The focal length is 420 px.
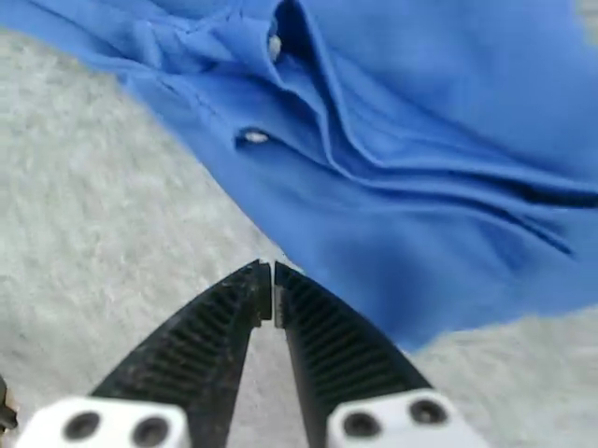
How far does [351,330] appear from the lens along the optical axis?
0.101 metres

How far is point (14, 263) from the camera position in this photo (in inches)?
7.59

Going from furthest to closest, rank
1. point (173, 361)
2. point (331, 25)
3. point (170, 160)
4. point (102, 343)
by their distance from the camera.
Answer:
point (102, 343) → point (170, 160) → point (331, 25) → point (173, 361)

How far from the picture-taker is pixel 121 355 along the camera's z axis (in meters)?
0.213

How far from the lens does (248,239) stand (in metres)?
0.170

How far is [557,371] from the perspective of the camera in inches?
7.16

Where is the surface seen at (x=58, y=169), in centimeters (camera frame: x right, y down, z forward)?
(-9.2, -1.9, 16.6)

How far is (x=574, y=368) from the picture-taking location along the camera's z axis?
18.0cm

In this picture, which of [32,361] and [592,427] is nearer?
[592,427]

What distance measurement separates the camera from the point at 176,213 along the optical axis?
0.553ft

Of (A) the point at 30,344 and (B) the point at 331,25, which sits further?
(A) the point at 30,344

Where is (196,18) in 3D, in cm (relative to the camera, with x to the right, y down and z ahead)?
(-3.0, -6.1, 13.0)

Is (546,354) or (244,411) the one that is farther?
(244,411)

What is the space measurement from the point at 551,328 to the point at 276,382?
12.4 cm

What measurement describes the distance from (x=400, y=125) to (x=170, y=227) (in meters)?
0.098

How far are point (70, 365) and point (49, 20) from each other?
6.63 inches

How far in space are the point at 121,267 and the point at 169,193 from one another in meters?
0.046

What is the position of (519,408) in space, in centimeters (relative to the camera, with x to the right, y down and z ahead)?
(10.4, 8.7, 19.5)

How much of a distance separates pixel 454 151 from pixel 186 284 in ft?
0.397

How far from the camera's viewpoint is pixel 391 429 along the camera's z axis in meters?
0.072

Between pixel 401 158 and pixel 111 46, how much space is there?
0.099 m

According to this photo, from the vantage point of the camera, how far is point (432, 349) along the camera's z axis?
185 millimetres

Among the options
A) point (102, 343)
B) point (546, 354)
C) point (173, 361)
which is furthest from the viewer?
point (102, 343)
